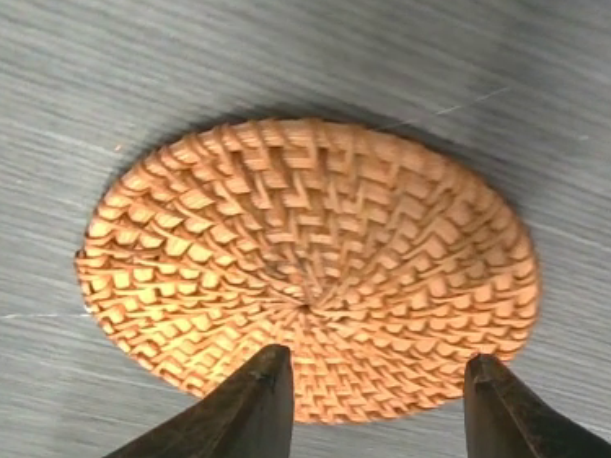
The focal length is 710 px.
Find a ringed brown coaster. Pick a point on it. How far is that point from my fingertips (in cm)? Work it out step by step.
Where the fingertips would meet: pixel (376, 363), depth ≈ 14.9 cm
Ringed brown coaster: pixel (300, 235), depth ≈ 13.0 cm
Ahead = object depth - fingertip depth = 13.0 - 14.9 = -1.9 cm
Right of the fingertips ≈ -1.4 cm
Down from the fingertips ≈ -2.6 cm
Total distance = √(ahead² + right² + down²) = √((-1.9)² + (-1.4)² + (-2.6)²) = 3.5 cm
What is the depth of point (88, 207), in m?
0.152
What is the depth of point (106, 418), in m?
0.222
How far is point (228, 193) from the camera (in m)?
0.133
